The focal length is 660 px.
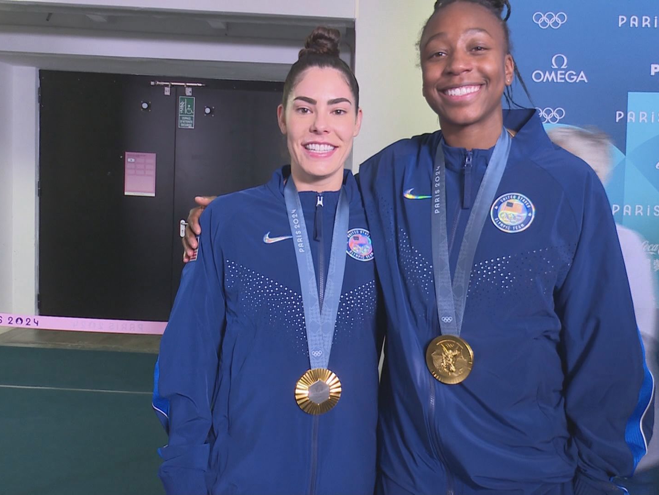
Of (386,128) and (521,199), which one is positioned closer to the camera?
(521,199)

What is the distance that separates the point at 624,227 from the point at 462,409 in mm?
1842

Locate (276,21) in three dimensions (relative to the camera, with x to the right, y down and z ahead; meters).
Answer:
(-0.39, -1.69, 4.96)

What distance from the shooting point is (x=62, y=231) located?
7.14m

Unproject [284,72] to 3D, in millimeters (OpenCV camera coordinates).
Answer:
(-441, -1715, 6485)

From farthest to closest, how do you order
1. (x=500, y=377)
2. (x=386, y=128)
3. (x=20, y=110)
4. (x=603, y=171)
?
(x=20, y=110), (x=386, y=128), (x=603, y=171), (x=500, y=377)

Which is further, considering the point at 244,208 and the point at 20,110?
the point at 20,110

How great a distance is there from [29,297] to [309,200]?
21.4 feet

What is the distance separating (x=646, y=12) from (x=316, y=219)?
2.14m

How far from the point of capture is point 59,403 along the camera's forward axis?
4.59 metres

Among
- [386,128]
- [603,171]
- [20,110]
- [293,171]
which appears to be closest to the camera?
[293,171]

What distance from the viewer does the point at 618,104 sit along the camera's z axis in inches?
114

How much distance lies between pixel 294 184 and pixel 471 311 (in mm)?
561

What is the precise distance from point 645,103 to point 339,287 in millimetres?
2034

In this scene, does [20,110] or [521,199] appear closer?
[521,199]

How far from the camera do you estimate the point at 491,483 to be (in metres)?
1.38

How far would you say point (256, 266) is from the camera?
1.59 metres

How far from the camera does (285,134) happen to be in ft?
5.58

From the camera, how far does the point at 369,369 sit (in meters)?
1.57

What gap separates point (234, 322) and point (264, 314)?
0.08 meters

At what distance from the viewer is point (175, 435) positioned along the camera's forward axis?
1504 mm

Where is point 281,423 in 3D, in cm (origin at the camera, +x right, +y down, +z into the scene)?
(-11, 40, 150)

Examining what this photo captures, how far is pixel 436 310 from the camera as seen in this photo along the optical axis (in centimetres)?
144
